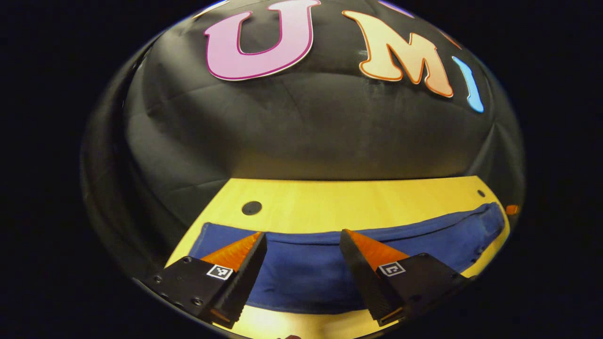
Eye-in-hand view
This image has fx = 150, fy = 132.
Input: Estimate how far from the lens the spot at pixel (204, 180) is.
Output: 0.439 meters
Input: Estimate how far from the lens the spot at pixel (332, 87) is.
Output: 0.271 meters
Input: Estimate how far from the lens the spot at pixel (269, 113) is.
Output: 0.319 meters
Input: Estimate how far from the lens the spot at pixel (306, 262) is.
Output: 0.223 meters
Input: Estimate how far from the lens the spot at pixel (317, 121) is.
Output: 0.326 meters
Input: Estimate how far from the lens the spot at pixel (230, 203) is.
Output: 0.364 meters
